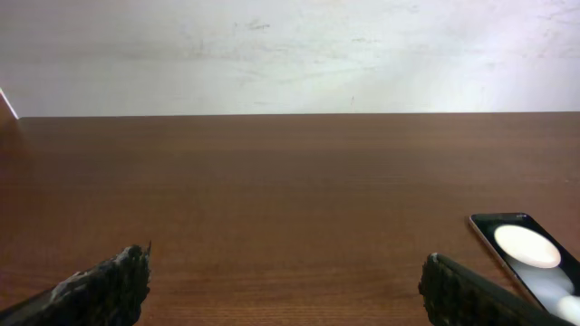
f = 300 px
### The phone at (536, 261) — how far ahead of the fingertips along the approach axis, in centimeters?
14.8 centimeters

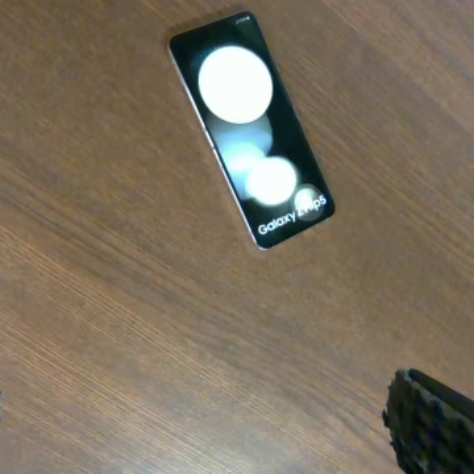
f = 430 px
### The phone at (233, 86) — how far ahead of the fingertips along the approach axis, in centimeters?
25.6 centimeters

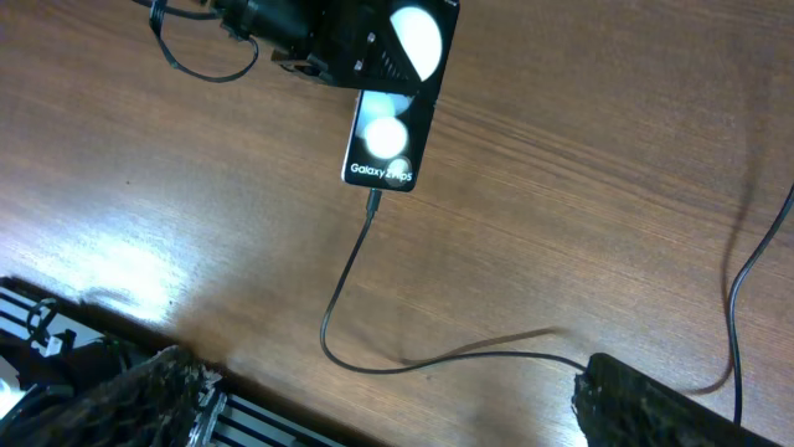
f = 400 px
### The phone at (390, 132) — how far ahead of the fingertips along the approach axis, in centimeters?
25.7 centimeters

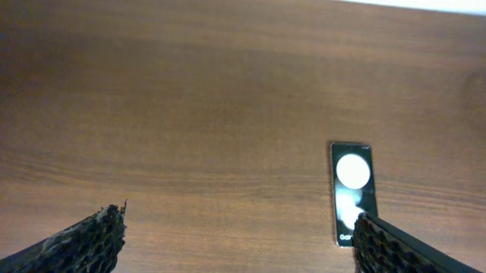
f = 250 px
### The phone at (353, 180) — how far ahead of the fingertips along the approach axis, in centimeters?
26.5 centimeters

